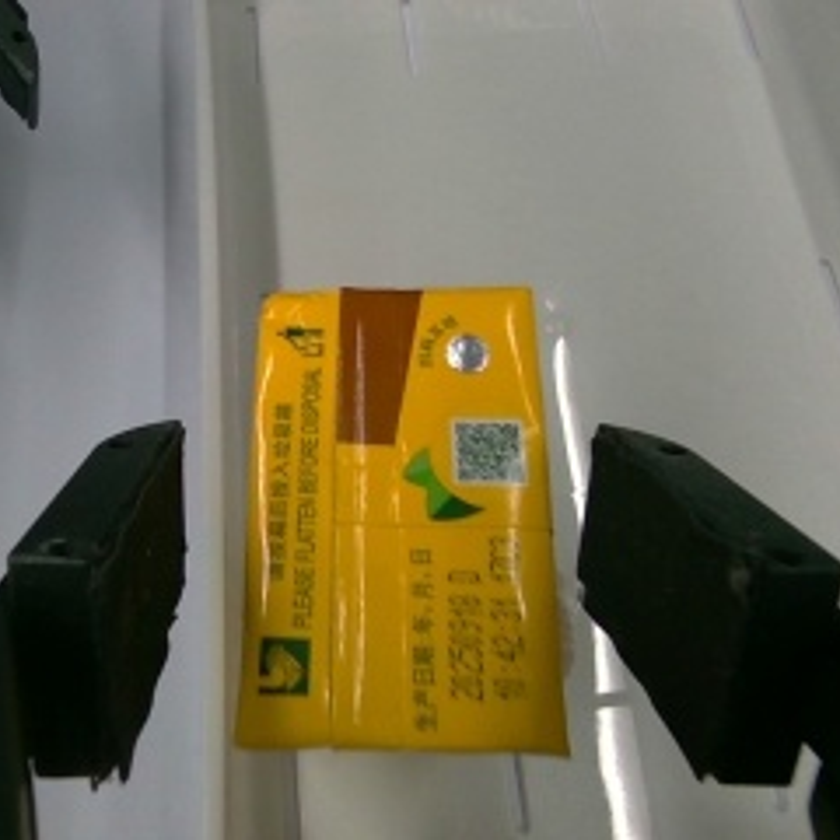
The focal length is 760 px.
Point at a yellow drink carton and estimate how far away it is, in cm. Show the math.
Location: (400, 519)
Endpoints: (402, 292), (402, 750)
Apparent size = 750 − 292 = 458 px
Real size ≈ 6.2 cm
Depth = focal length × real size ÷ apparent size = 760 × 6.2 ÷ 458 = 10.3 cm
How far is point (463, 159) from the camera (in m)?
0.260
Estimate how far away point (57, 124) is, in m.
0.263
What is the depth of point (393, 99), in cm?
26.7
